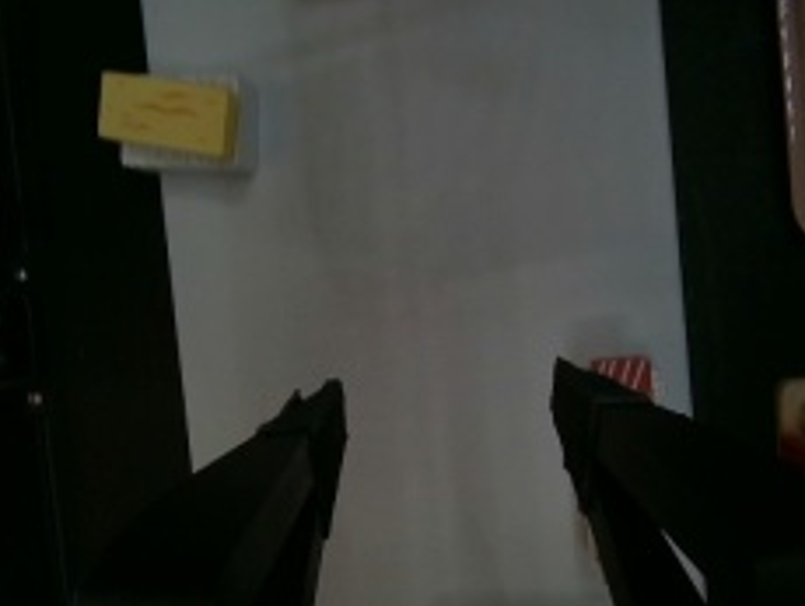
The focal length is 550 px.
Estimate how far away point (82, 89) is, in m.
0.33
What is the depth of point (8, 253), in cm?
33.9
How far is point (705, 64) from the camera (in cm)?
26.3
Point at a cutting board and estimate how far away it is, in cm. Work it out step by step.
Location: (411, 201)
Opposite edges: (175, 332), (680, 290)
Size in pixels = sqrt((680 - 175)**2 + (332 - 290)**2) = 507 px
Physical size ~ 27.3 cm
Depth = focal length * physical size / size in pixels = 550 * 27.3 / 507 = 29.6 cm
